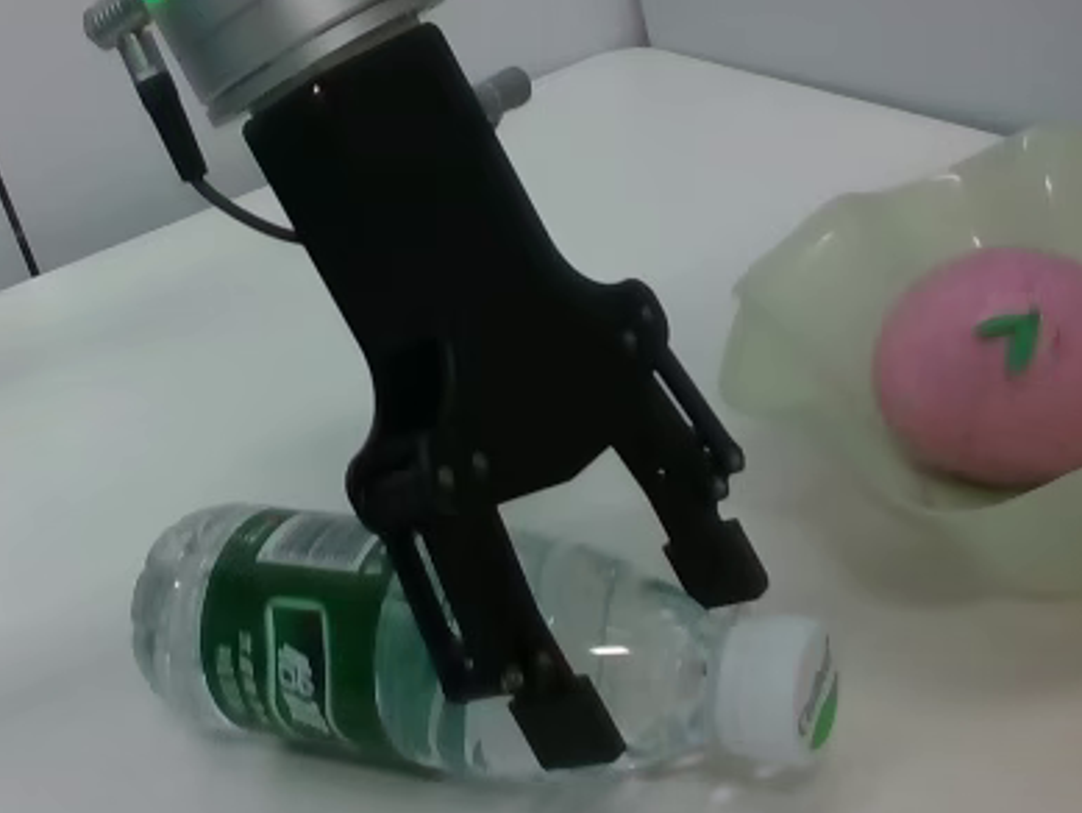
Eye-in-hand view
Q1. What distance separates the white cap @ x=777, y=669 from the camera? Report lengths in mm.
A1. 363 millimetres.

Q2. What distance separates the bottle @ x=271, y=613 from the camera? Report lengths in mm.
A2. 406 millimetres.

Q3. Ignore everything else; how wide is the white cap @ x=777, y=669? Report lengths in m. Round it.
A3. 0.03 metres.

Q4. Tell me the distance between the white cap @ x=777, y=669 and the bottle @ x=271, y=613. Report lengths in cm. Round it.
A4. 12 centimetres.

